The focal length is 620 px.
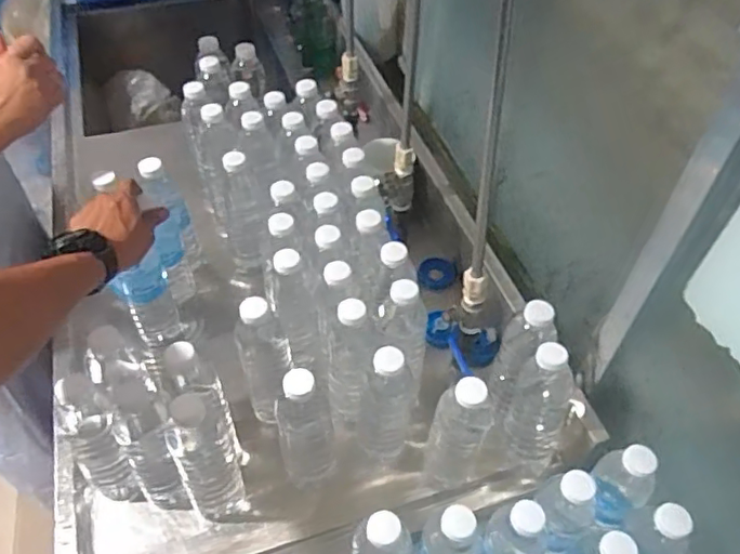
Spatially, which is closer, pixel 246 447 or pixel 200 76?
pixel 246 447

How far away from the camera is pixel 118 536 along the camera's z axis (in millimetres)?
731

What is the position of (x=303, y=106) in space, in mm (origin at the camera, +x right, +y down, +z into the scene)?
(-103, -263, 959)

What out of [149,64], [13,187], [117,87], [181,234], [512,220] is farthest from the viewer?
[149,64]

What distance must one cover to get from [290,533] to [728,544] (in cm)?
46.3

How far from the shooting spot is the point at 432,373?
91.0 centimetres

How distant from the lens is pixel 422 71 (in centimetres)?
120.9

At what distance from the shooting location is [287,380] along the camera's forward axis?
2.040 feet

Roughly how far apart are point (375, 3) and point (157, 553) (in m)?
1.069

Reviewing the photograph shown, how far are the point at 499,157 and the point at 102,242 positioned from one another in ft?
1.923

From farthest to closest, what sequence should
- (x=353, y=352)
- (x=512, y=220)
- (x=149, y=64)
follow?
(x=149, y=64) > (x=512, y=220) > (x=353, y=352)

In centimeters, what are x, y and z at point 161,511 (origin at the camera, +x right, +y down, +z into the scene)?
(-24.8, 27.9, 74.1)

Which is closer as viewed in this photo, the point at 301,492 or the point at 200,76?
the point at 301,492

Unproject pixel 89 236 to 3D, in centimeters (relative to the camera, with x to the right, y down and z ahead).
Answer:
(-30.3, -4.4, 67.1)

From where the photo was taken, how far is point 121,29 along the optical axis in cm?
161.2

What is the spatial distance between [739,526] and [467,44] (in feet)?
2.612

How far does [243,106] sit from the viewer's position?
0.958m

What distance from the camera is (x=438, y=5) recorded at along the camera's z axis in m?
1.146

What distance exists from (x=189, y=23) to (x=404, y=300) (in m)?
1.223

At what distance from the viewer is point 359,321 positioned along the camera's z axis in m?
0.683

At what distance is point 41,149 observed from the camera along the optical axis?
175.9cm

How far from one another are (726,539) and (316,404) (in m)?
0.449

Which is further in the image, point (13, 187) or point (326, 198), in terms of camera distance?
point (13, 187)
